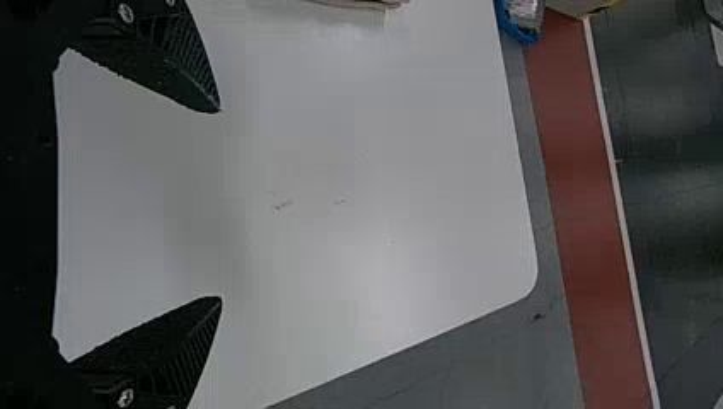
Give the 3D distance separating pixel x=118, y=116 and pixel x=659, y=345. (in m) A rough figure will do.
3.4 meters

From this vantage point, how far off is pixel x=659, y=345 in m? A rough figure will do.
2.6 meters

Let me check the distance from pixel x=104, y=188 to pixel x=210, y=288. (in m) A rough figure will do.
0.1 meters

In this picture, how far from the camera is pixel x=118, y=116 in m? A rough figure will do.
0.2 meters

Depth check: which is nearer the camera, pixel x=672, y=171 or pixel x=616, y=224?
Pixel x=616, y=224

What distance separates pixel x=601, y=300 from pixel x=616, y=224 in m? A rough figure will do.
0.6 meters

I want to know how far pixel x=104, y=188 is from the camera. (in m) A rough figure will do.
0.2 meters

